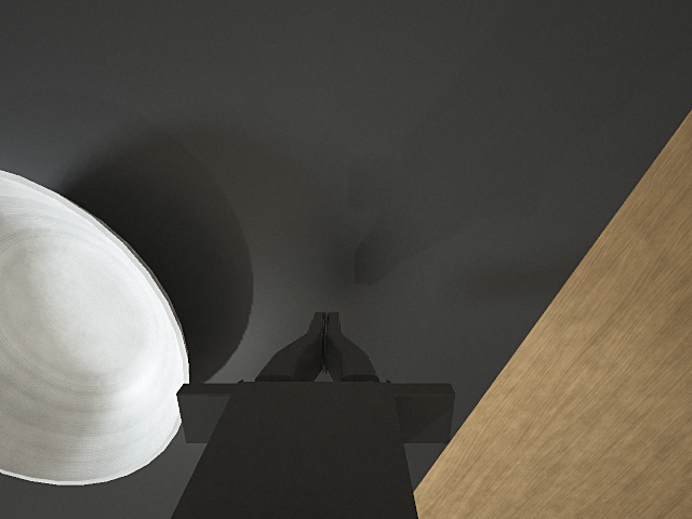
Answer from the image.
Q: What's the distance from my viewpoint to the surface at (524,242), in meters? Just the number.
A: 0.171
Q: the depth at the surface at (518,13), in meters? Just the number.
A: 0.140
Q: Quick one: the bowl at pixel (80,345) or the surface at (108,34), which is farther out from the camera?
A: bowl at pixel (80,345)
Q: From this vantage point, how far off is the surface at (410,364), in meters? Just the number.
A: 0.198
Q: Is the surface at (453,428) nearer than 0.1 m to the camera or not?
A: no
